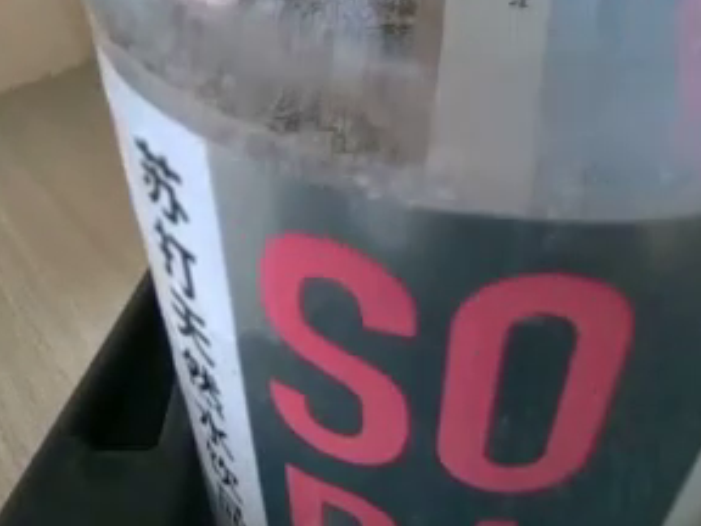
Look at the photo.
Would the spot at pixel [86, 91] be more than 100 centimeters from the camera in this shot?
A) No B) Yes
A
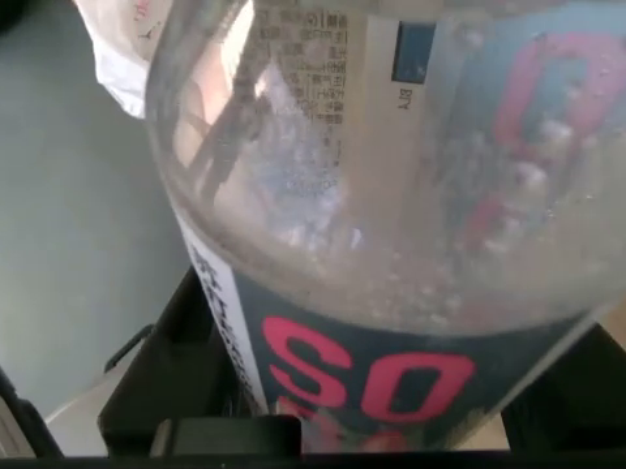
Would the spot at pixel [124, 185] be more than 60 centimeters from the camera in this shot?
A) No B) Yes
B
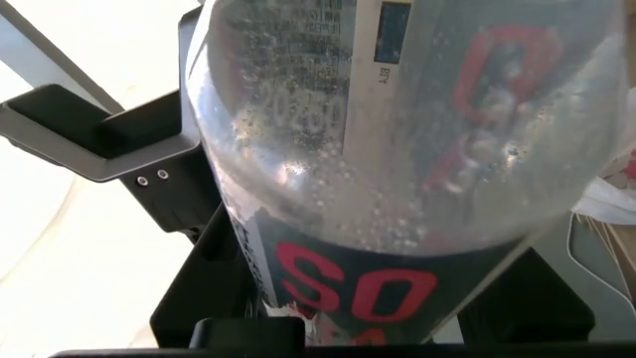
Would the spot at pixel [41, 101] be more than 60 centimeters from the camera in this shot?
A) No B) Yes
A
